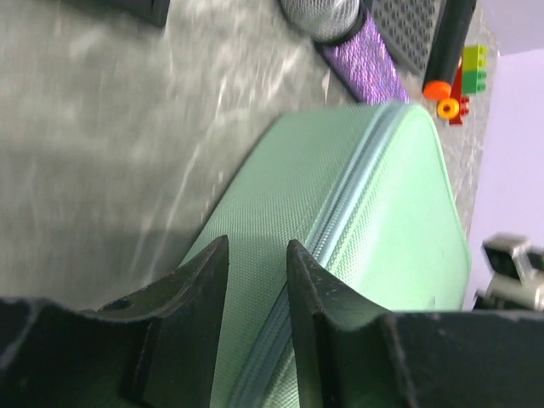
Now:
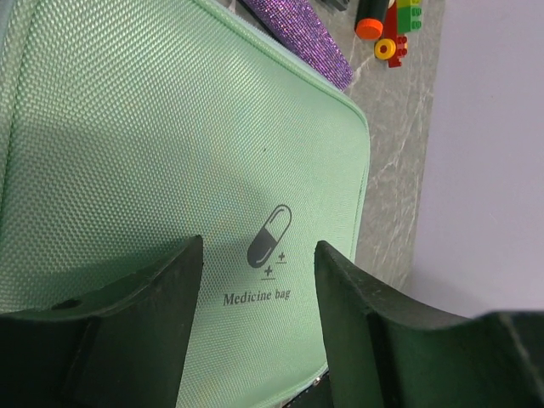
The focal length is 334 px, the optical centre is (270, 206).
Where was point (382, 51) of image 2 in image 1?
[445, 110]
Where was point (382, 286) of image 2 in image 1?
on the gripper
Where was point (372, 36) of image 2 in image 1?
[440, 97]
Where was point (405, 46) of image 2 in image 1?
[466, 105]
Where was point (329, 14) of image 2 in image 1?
[402, 77]
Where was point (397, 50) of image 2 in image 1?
[460, 110]
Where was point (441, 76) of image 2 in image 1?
[491, 130]
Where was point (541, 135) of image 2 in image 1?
out of view
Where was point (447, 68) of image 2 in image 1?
[497, 122]
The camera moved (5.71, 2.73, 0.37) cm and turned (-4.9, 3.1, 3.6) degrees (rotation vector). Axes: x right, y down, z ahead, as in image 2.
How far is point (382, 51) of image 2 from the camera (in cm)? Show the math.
Match in image 1: (445, 110)
Lens distortion: small
Corrected for the turn = (445, 110) rotated by (4.9, -3.1, -3.6) degrees = (420, 71)
Parallax in x = 420 - 382 = 38 px
Pixels from centre = 420 - 270 = 150 px
Depth = (focal length * move right - pixels from centre * move ahead) / parallax = (334 * 5.71 - 150 * 0.37) / 38 = (1907.14 - 55.5) / 38 = 1851.64 / 38 = 48.7 cm
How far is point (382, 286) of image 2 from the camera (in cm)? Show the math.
Match in image 1: it moves with the camera, so can't triangulate
Depth by eye ≈ 9.2 cm
